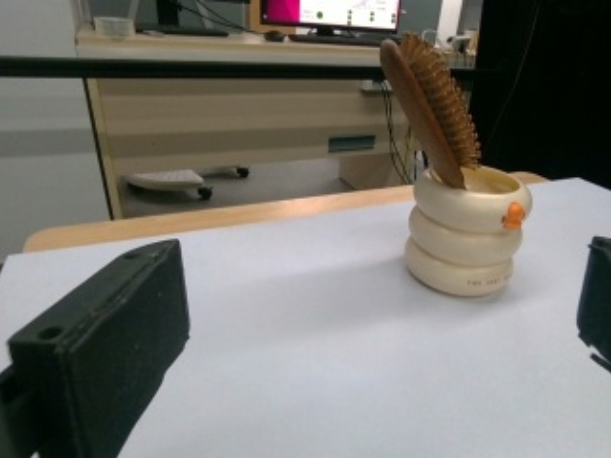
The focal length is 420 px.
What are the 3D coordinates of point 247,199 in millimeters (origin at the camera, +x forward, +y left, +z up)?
(2056, 280, 145)

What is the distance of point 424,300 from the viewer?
0.362 m

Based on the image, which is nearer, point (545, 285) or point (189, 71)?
point (545, 285)

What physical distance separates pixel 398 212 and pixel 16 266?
0.407 m

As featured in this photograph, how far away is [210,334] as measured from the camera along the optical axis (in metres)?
0.318

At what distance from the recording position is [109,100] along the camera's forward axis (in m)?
1.312

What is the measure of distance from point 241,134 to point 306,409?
135.4 cm

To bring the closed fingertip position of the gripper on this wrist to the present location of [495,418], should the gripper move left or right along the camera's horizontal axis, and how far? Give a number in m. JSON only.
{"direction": "right", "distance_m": 0.102}

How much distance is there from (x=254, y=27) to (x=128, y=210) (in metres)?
0.951

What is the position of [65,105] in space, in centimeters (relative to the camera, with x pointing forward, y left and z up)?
(125.5, 69.2, 35.8)

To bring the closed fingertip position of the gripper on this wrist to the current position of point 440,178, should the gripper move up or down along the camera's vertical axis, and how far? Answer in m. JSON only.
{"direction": "up", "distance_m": 0.051}

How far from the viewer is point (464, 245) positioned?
0.339 metres

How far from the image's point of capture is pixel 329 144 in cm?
166.3

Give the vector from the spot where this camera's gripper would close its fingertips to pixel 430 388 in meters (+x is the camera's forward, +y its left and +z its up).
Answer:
(0.162, -0.066, -0.101)

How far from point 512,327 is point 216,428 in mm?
243

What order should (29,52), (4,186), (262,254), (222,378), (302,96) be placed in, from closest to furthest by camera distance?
(222,378) < (262,254) < (29,52) < (4,186) < (302,96)

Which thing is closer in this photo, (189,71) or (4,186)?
(189,71)

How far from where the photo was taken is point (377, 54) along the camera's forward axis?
5.086 feet

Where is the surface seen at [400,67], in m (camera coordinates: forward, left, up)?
(0.290, -0.067, 0.115)

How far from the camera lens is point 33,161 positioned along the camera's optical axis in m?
1.285

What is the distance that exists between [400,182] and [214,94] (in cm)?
88.3

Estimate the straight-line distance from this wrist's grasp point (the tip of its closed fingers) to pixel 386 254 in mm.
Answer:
327

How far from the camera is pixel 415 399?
266 millimetres

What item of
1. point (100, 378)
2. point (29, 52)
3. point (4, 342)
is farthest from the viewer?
point (29, 52)

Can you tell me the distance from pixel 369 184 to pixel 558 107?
893mm

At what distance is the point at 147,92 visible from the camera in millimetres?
1337

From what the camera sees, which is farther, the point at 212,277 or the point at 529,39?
the point at 529,39
